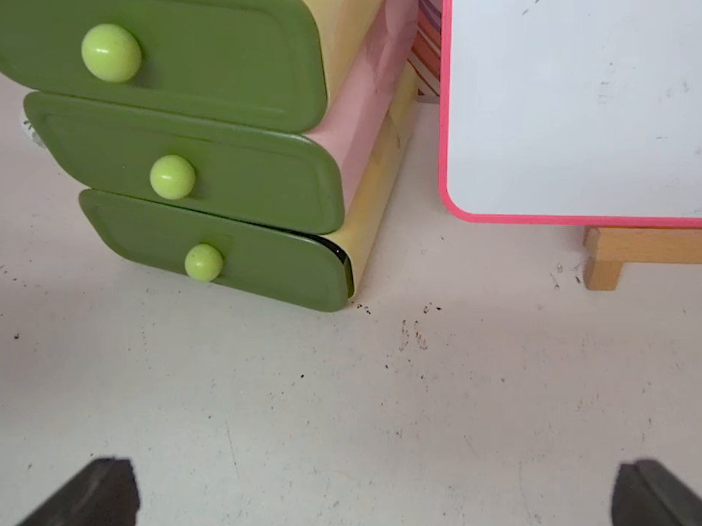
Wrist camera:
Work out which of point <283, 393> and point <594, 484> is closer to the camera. Point <594, 484>.
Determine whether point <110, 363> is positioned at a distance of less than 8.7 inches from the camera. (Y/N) N.
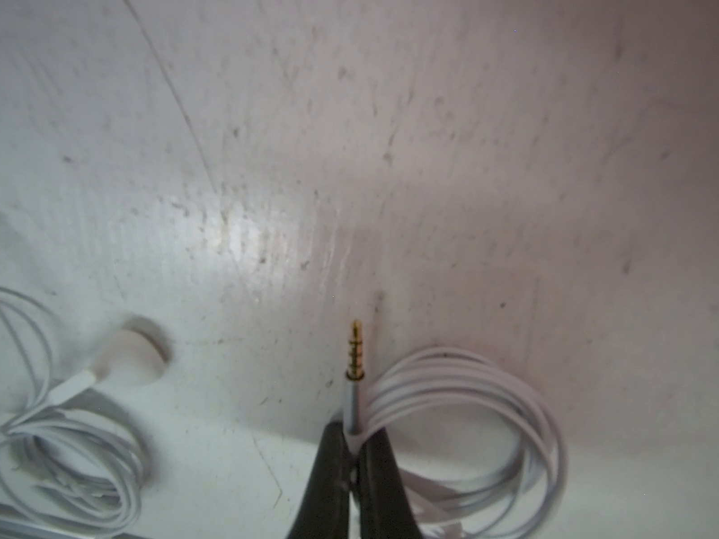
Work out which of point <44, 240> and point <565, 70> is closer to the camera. Point <565, 70>.
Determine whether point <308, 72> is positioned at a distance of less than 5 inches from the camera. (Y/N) Y.
